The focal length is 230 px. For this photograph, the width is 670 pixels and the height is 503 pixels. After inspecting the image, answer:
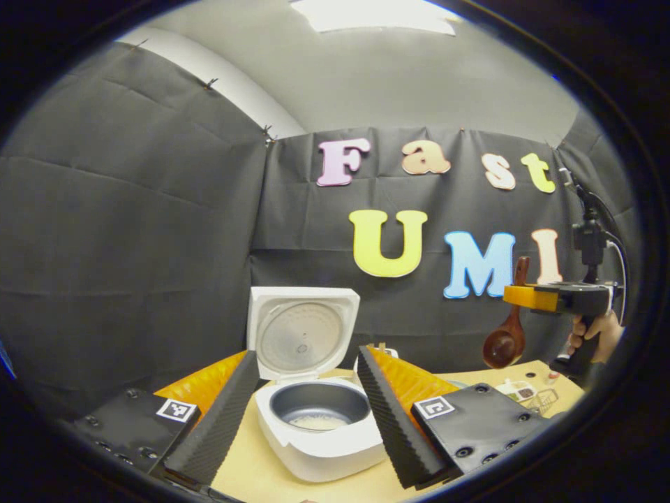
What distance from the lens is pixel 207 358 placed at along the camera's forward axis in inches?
29.34

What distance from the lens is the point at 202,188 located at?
79.5cm

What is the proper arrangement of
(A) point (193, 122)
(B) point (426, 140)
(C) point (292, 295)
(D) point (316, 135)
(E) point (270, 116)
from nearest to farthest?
(C) point (292, 295), (A) point (193, 122), (B) point (426, 140), (D) point (316, 135), (E) point (270, 116)

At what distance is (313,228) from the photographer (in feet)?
3.491

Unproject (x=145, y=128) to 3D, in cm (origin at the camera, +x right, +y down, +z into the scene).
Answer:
(-65.7, -52.2, 45.5)

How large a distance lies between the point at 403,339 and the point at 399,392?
0.888 meters

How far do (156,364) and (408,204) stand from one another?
50.36 inches

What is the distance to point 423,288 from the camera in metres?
0.874

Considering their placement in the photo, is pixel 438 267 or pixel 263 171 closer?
pixel 438 267

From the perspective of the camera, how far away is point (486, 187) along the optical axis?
830mm

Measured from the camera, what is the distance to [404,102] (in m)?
2.056

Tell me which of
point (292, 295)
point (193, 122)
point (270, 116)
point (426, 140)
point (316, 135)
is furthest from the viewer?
point (270, 116)

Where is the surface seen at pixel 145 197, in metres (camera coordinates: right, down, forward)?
(-0.632, -0.217, 0.529)

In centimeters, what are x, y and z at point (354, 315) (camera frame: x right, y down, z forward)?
(4.8, 17.0, 50.4)

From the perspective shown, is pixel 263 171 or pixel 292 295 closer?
pixel 292 295

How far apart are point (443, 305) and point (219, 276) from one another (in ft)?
3.214

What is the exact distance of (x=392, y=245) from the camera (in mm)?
948

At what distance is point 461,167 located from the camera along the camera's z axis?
890 millimetres

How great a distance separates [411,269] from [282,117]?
2.840m

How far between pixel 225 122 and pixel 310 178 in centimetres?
60.5

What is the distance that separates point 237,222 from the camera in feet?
3.331

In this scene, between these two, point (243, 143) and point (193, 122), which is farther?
point (243, 143)

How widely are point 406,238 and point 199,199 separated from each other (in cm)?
90.2
